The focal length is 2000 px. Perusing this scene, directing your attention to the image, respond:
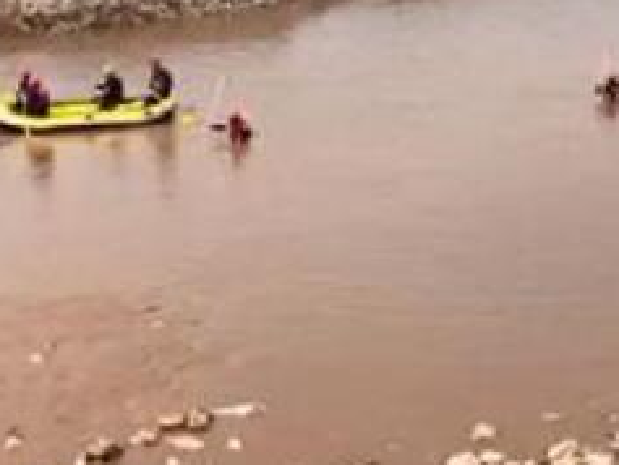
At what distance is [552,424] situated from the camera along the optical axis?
24.9 metres

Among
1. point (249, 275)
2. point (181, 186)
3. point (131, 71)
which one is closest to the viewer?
point (249, 275)

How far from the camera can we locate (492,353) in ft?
90.3

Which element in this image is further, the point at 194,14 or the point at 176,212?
the point at 194,14

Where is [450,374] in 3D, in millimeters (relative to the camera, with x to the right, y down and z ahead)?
(1893, 1909, 26748)

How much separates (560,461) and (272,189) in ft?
47.6

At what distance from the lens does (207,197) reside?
3658cm

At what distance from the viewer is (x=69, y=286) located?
1236 inches

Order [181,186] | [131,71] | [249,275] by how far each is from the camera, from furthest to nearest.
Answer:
1. [131,71]
2. [181,186]
3. [249,275]

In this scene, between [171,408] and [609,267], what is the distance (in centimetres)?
860

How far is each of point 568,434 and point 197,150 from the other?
56.0 ft

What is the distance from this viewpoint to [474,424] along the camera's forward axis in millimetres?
24901

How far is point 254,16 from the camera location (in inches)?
2186

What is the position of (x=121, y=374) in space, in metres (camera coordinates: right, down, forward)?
(-2.55, 1.94, 27.31)

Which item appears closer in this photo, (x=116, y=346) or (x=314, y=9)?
(x=116, y=346)

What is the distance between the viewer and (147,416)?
84.1ft

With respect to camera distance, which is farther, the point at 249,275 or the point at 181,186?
the point at 181,186

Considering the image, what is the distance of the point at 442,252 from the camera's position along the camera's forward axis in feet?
106

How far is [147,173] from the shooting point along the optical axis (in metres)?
38.5

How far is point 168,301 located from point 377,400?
225 inches

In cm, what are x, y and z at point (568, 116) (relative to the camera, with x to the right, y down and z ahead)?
(549, -247, 4215)

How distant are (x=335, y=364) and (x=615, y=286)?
210 inches

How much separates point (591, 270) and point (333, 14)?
2599 cm
